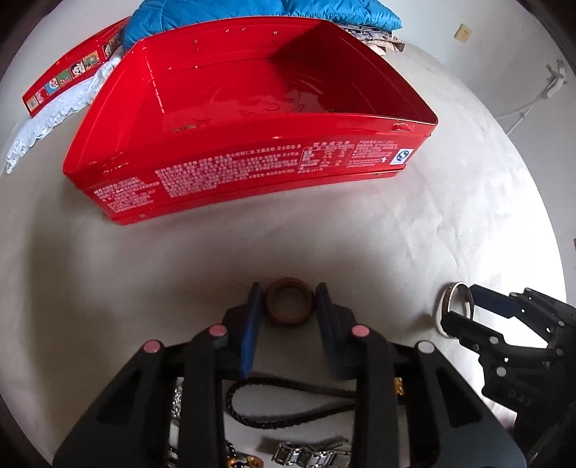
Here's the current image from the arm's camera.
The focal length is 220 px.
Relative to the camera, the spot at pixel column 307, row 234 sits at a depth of 145 mm.
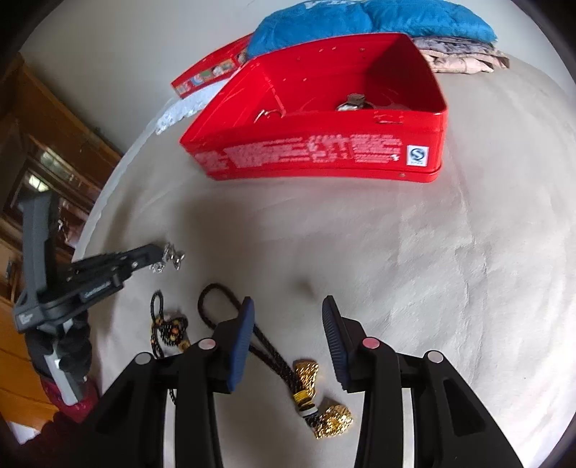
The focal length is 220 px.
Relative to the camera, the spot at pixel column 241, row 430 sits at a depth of 122 mm.
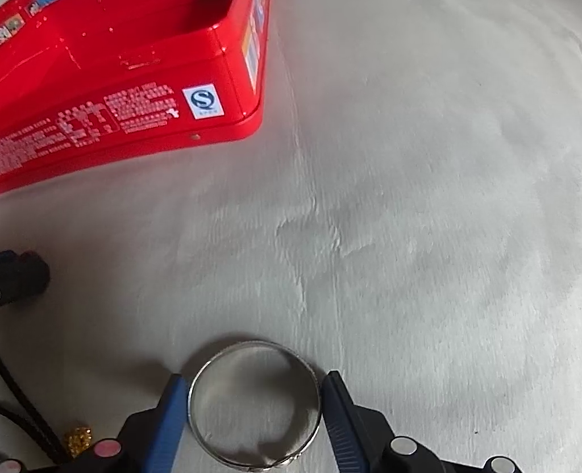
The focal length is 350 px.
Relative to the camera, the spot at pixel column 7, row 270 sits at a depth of 122 mm.
